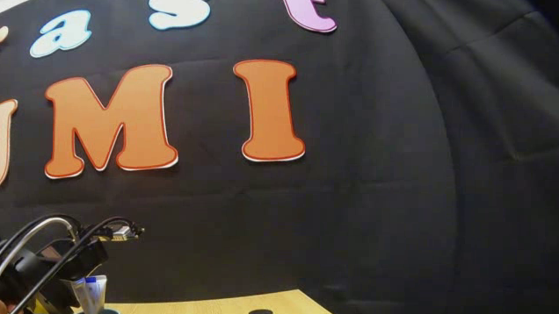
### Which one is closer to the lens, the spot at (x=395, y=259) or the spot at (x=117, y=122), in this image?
The spot at (x=117, y=122).

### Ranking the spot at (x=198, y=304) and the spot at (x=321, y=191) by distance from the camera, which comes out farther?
The spot at (x=321, y=191).

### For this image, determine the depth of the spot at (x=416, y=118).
0.712 m.

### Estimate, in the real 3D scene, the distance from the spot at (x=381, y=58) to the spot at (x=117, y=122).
0.759 m.

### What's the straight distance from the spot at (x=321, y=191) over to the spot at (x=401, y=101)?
0.379 m.

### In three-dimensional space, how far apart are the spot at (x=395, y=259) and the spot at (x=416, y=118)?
0.432 m.

